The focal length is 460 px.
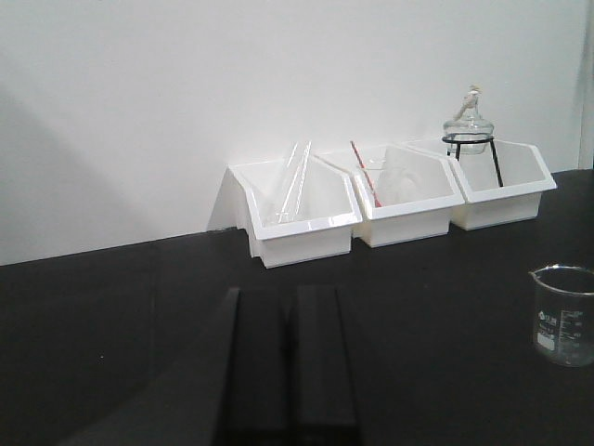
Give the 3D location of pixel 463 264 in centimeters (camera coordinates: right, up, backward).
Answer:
(23.3, -8.1, -60.4)

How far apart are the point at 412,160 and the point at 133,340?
1.706 feet

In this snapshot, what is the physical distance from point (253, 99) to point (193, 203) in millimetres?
209

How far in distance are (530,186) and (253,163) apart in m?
0.447

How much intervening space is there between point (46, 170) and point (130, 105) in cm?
16.7

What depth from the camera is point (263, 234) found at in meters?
0.607

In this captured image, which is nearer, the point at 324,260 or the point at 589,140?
the point at 324,260

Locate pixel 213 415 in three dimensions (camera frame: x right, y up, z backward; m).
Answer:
(-0.011, -0.031, -0.068)

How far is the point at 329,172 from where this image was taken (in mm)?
712

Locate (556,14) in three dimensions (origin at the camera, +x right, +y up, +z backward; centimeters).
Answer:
(52.7, 36.7, -89.9)

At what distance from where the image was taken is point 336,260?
650 mm

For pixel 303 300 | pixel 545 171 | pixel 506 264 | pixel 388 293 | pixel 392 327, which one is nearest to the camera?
pixel 303 300

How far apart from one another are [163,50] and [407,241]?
48.5 cm

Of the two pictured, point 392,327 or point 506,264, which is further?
point 506,264

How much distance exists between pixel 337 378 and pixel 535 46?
3.322 ft

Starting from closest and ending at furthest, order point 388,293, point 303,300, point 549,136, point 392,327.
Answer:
point 303,300
point 392,327
point 388,293
point 549,136

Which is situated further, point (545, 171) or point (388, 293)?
point (545, 171)

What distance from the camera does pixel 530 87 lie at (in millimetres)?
927

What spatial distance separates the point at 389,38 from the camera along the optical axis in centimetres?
82.4

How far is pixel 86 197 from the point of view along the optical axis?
29.82 inches

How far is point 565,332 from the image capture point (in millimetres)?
389

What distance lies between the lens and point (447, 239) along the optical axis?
0.689 m

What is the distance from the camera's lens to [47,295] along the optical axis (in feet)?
2.052
